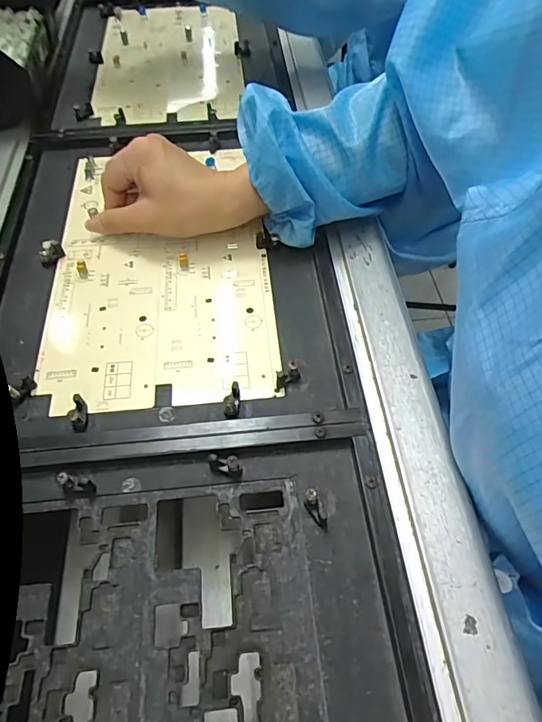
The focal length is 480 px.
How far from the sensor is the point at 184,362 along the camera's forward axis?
0.347m

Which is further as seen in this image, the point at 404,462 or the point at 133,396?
the point at 133,396

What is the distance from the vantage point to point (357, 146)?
0.354 meters

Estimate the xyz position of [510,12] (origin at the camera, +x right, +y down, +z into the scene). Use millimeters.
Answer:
(138, -201, 278)

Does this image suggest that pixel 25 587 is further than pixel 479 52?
No

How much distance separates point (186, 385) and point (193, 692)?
0.584 feet

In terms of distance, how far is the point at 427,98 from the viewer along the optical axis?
323 mm

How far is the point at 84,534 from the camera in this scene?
28.2 cm

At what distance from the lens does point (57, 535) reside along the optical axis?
11.09 inches

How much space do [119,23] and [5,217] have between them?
38.6 centimetres

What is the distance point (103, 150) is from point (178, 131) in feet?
0.254

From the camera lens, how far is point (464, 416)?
0.262 metres

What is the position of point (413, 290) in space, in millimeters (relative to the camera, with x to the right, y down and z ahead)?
(392, -194, 1329)

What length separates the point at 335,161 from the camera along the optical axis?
0.363m

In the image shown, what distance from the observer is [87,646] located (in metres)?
0.250

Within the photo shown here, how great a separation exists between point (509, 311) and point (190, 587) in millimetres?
219

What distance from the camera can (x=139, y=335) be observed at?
0.360m

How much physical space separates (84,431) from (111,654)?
5.03 inches

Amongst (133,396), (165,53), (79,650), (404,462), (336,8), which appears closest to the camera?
(79,650)

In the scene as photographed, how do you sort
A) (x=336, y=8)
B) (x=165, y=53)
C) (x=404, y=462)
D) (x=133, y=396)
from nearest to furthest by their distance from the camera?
(x=404, y=462), (x=133, y=396), (x=336, y=8), (x=165, y=53)

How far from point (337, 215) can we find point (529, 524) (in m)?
0.262

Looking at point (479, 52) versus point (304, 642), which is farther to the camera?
point (479, 52)

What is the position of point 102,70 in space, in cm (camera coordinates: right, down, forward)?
(-19.7, -33.9, 56.4)
